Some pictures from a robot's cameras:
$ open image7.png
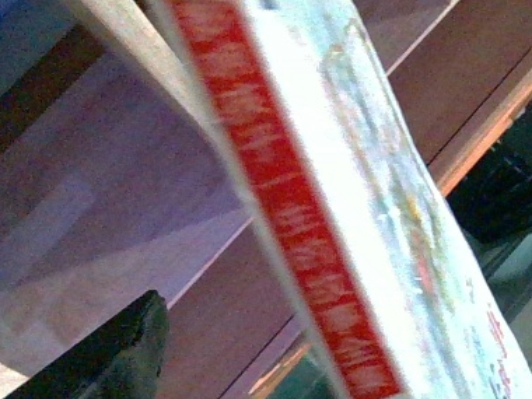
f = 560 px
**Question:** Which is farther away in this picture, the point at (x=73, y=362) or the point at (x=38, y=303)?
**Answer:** the point at (x=38, y=303)

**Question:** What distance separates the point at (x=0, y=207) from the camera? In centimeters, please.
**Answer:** about 72.5 cm

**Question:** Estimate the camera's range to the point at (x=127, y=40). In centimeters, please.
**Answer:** about 27.5 cm

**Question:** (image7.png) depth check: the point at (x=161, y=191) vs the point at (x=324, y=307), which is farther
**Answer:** the point at (x=161, y=191)

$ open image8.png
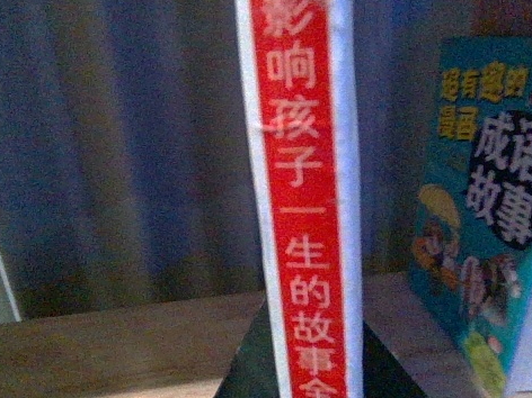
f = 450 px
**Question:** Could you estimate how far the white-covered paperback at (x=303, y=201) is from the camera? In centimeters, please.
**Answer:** about 5.7 cm

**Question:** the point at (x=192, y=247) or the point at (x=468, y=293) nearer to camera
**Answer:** the point at (x=468, y=293)

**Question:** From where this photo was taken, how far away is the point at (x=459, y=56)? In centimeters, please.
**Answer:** about 36.5 cm

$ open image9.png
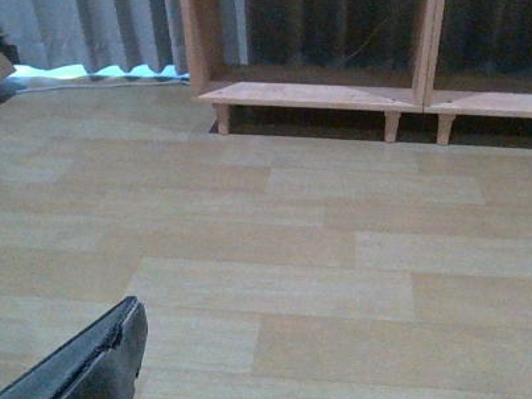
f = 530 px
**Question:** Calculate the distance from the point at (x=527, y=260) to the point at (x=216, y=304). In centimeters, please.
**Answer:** about 55.9 cm

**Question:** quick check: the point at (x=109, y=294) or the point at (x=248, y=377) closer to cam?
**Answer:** the point at (x=248, y=377)

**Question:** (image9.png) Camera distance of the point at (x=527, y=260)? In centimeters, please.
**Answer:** about 91.9 cm

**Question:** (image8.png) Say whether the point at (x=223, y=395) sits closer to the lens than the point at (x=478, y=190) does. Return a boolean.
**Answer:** true

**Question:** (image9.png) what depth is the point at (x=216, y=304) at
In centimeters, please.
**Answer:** about 85.6 cm

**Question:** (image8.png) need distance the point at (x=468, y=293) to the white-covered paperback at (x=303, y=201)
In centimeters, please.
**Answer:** about 34.8 cm

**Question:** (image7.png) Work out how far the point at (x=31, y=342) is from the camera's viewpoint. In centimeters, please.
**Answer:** about 68.8 cm

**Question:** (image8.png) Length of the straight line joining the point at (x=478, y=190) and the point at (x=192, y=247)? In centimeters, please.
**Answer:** about 35.7 cm

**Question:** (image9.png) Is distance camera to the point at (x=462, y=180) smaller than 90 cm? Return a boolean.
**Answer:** false

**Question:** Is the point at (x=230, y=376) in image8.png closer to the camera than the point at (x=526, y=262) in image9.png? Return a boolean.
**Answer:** true

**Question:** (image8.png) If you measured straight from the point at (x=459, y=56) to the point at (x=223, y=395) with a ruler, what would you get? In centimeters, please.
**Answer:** about 36.9 cm

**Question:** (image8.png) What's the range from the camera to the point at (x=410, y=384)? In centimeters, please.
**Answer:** about 7.3 cm

